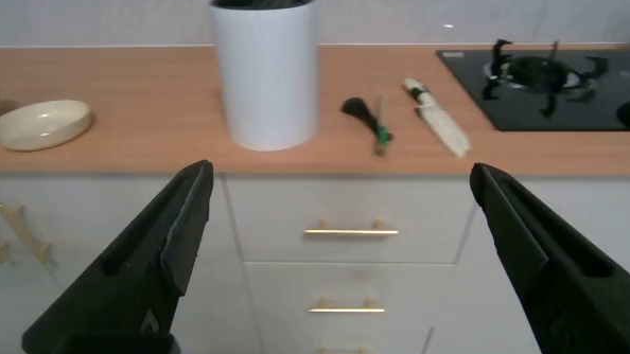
Please report the distance between the lens and pixel (x=496, y=136). Answer in a sentence. In this image, the depth of pixel (x=496, y=136) is roughly 53.2 centimeters.
Find the depth of pixel (x=130, y=41). Answer in a sentence. From where the picture was taken, pixel (x=130, y=41) is about 96.1 centimeters away.
Please identify which of pixel (x=90, y=138) and pixel (x=552, y=11) is nearest the camera. Answer in a sentence. Of the two, pixel (x=90, y=138) and pixel (x=552, y=11), the one nearest the camera is pixel (x=90, y=138).
I'd like the distance from the camera to pixel (x=257, y=333). Answer in a sentence. Along the camera's viewing axis, pixel (x=257, y=333) is 80.0 centimeters out.
camera to pixel (x=465, y=34) distance pls
Answer in a sentence. The distance between the lens and pixel (x=465, y=34) is 90.1 centimeters.
Depth reading at pixel (x=274, y=303)? Answer in a sentence. The estimated depth of pixel (x=274, y=303) from the camera is 71.4 centimeters.
Between pixel (x=130, y=41) and pixel (x=274, y=303), what's the distance? Answer in a sentence. The vector from pixel (x=130, y=41) to pixel (x=274, y=303) has a length of 80.1 centimeters.
